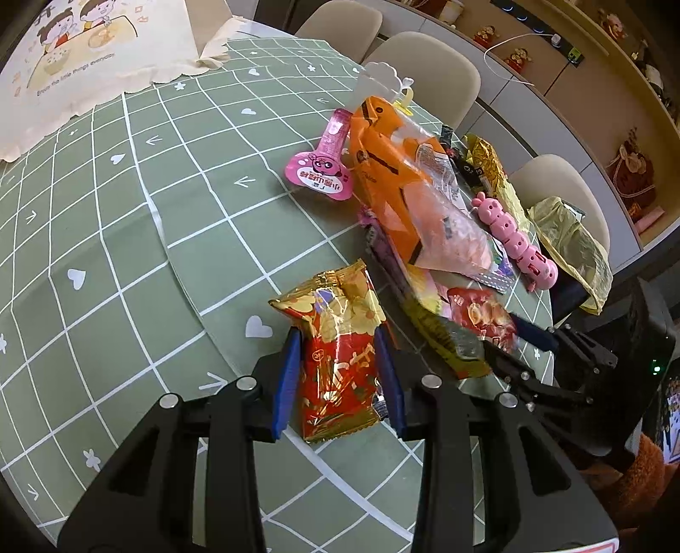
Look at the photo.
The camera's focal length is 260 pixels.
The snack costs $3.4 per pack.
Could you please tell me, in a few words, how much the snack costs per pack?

$3.4 per pack

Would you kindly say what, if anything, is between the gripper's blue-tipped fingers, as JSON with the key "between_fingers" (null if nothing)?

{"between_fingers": "shiny red and gold packet"}

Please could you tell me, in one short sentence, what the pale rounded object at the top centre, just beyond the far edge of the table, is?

It is the back of a beige chair.

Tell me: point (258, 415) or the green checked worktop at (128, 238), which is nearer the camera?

Point (258, 415)

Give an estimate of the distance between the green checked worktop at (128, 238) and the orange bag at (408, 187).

Around 18.3 cm

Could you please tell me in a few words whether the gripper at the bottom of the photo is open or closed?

Open, fingers apart

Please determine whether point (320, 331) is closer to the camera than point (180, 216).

Yes

